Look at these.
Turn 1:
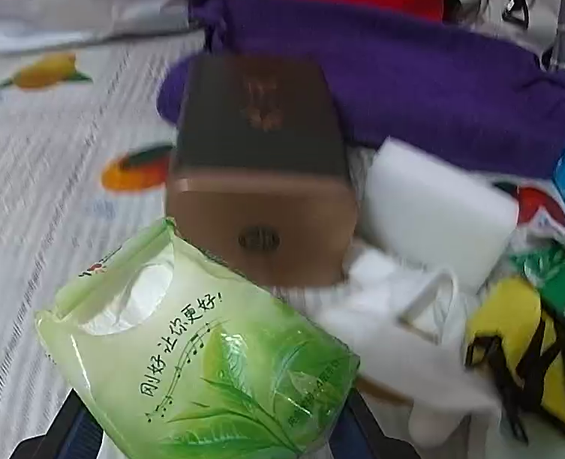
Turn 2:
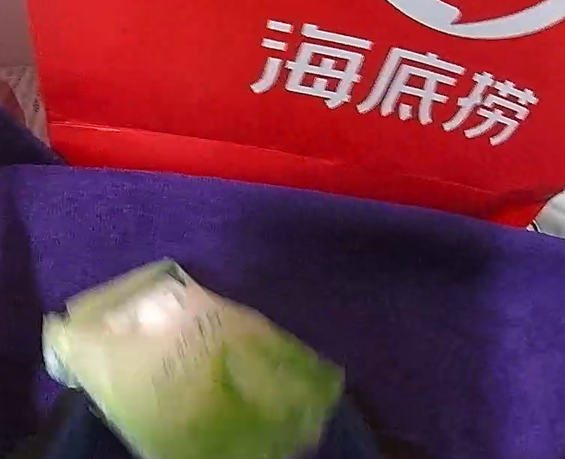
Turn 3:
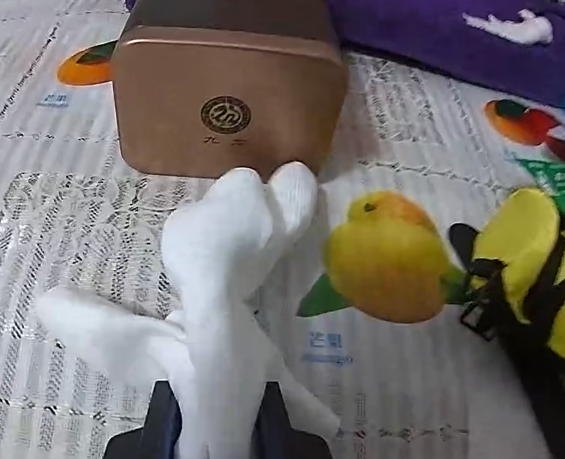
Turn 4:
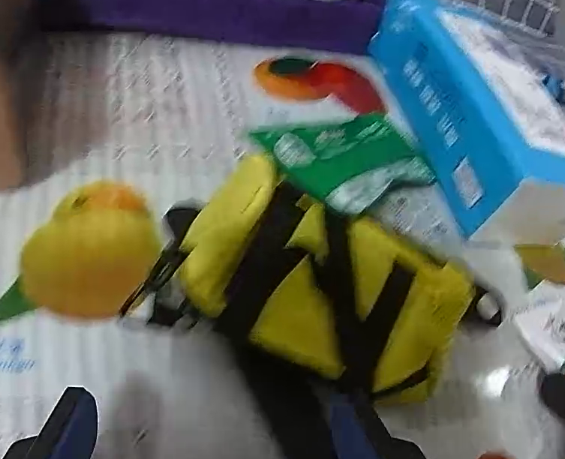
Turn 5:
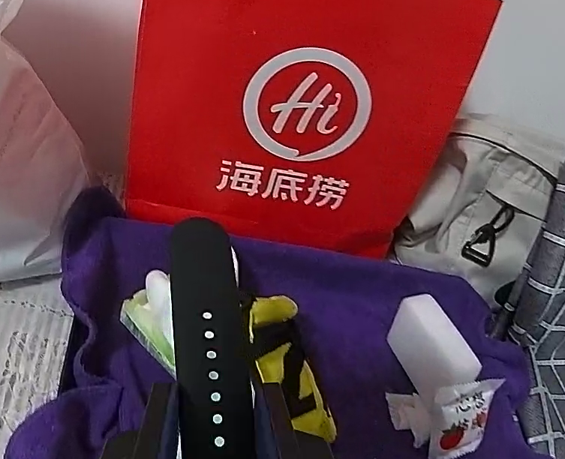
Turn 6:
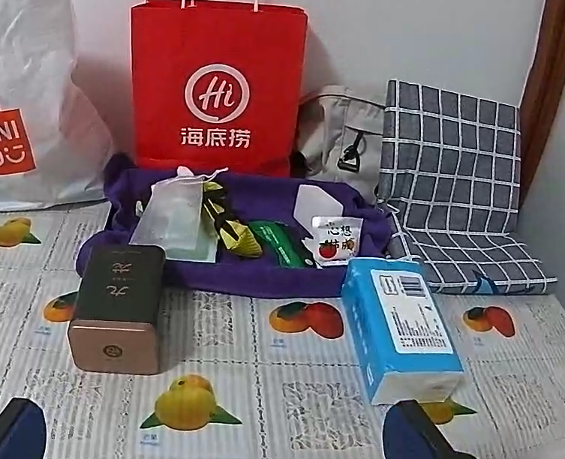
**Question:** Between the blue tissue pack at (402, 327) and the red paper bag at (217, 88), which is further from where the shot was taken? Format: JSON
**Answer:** {"value": "red paper bag"}

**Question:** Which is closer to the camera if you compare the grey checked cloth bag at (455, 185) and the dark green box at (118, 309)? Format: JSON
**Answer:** {"value": "dark green box"}

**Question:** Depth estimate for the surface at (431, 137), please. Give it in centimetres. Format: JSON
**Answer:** {"value_cm": 63.0}

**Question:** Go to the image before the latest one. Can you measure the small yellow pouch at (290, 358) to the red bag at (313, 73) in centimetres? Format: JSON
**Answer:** {"value_cm": 18.0}

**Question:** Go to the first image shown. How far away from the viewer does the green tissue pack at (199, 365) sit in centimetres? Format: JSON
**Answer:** {"value_cm": 8.9}

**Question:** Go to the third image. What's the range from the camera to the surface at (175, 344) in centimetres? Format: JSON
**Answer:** {"value_cm": 11.3}

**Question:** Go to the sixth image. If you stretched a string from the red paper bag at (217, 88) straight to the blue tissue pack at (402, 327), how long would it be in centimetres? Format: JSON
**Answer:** {"value_cm": 38.2}

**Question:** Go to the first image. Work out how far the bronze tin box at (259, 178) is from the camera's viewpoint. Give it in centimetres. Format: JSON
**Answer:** {"value_cm": 18.4}

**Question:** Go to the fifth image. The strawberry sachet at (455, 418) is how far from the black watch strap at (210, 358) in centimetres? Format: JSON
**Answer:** {"value_cm": 25.2}

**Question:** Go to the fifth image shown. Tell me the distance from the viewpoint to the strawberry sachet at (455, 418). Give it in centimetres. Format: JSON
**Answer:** {"value_cm": 30.1}

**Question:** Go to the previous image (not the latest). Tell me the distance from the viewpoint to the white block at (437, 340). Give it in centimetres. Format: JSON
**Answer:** {"value_cm": 32.5}

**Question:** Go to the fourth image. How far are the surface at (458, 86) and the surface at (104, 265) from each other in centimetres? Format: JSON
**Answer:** {"value_cm": 18.8}

